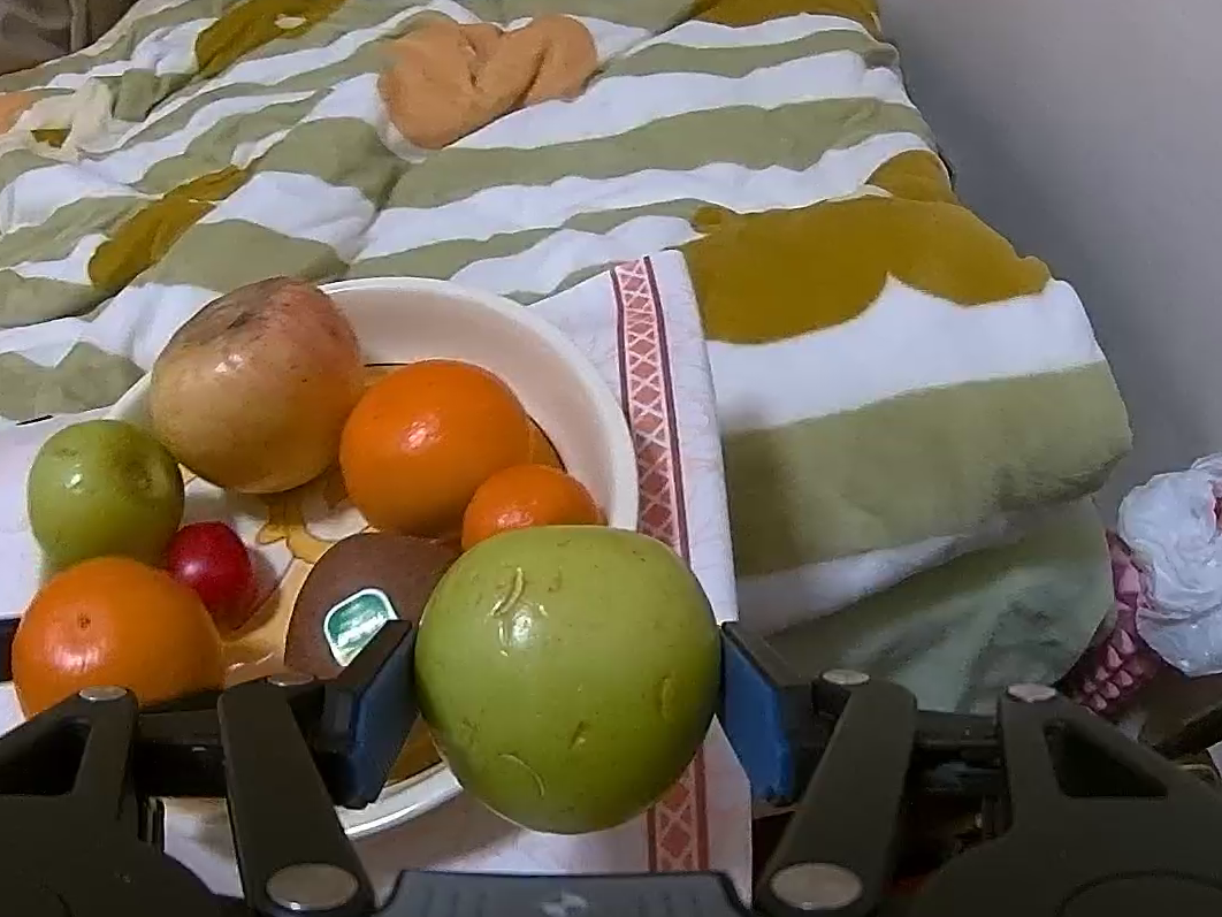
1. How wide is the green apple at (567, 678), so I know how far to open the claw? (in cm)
Around 5 cm.
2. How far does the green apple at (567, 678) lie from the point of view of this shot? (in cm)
Around 11 cm.
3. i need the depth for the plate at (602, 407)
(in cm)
Around 25 cm.
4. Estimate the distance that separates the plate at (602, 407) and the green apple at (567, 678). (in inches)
Around 6 in.
